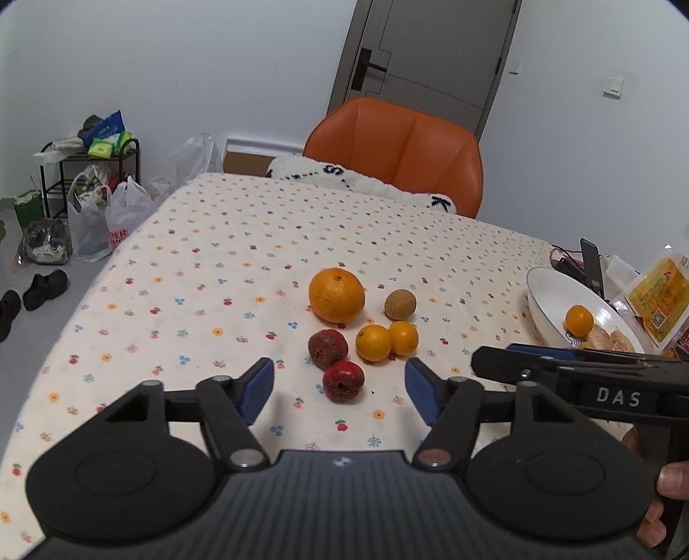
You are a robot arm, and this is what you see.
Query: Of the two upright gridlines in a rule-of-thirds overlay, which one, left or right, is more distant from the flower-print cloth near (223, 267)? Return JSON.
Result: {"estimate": "right"}
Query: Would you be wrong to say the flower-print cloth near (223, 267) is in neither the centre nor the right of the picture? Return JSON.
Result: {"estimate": "no"}
